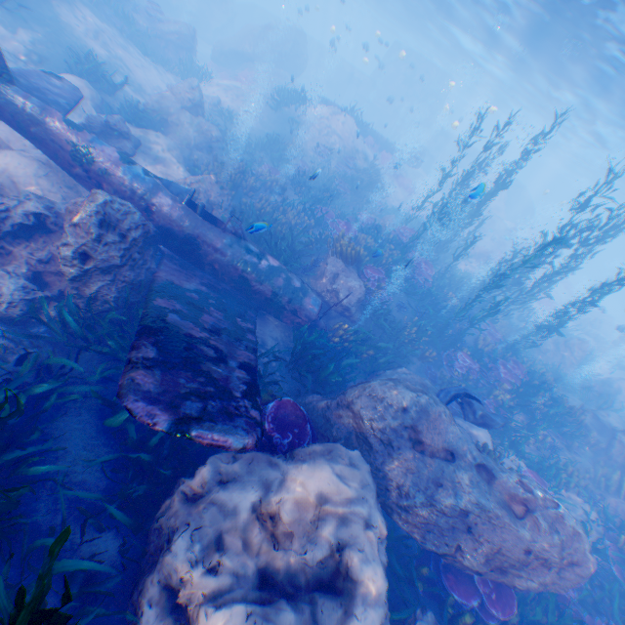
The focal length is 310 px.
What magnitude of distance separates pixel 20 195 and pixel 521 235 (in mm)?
37773

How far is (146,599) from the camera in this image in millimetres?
3963

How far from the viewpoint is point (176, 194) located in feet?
26.1

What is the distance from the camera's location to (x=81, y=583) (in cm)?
405

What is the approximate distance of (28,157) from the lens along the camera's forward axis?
7512mm

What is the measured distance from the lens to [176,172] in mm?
11016

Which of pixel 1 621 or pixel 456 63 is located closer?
pixel 1 621

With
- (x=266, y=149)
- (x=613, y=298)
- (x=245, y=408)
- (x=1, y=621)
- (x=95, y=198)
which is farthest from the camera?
(x=613, y=298)

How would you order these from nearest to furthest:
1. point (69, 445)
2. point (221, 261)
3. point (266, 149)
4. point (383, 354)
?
point (69, 445) < point (221, 261) < point (383, 354) < point (266, 149)

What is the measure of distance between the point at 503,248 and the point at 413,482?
96.9 ft

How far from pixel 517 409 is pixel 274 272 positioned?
10.5 meters

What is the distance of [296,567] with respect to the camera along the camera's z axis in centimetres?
429

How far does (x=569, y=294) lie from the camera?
3866 cm

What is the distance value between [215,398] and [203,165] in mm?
12467

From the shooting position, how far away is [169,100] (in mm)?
13891

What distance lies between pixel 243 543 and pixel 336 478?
155cm

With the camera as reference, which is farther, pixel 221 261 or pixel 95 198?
pixel 221 261

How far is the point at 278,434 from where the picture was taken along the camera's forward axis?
19.6 feet

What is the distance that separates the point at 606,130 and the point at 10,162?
38.1 meters

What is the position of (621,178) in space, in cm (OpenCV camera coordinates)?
(3666, -1593, 3706)

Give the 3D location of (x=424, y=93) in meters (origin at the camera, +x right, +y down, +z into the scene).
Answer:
(14.44, -28.30, 40.34)

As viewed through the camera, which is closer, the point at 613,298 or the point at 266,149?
the point at 266,149

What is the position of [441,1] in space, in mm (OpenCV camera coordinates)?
(10060, -24183, 24297)
